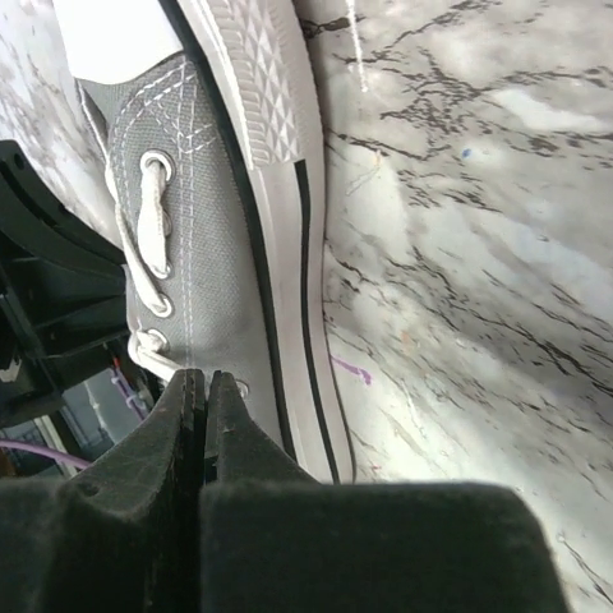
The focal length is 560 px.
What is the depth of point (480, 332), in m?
0.13
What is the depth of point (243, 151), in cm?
13.4
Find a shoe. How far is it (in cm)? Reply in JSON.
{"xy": [188, 67], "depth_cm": 12.4}
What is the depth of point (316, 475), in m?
0.21
